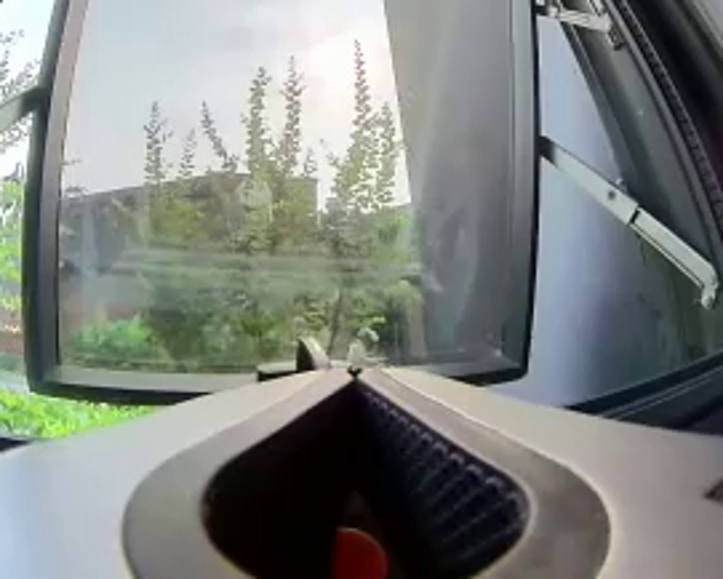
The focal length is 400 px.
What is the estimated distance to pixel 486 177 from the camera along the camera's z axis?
583 millimetres

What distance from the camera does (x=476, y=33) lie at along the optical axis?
1.714 feet

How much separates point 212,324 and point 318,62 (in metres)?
0.37

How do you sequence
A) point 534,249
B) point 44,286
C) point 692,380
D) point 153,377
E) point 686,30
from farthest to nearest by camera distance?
point 534,249
point 153,377
point 44,286
point 686,30
point 692,380

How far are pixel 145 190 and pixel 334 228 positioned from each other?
0.24 meters

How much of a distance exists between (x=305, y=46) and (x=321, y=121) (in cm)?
10.5

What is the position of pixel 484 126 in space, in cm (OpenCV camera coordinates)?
(19.1, -24.2, 56.2)

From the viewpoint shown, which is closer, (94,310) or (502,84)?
(94,310)

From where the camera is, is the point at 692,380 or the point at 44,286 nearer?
the point at 692,380

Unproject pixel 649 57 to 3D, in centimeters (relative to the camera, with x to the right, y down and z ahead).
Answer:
(32.2, -23.3, 33.1)

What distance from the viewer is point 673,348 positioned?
0.42 m

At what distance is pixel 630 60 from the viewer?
0.37 meters

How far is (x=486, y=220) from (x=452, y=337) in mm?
189

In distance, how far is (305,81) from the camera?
46.8cm

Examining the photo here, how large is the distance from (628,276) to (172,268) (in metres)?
0.57

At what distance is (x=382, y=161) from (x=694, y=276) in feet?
1.31

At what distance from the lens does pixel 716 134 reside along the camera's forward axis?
308 millimetres

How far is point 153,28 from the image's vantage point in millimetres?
394

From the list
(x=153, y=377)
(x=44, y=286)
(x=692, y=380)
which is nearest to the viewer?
(x=692, y=380)

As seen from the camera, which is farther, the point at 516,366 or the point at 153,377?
the point at 516,366

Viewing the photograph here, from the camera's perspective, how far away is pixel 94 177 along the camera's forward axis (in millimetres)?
421

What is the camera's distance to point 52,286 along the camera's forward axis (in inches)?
16.99

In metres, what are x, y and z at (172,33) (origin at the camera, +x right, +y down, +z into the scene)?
(-0.243, -0.307, 0.403)
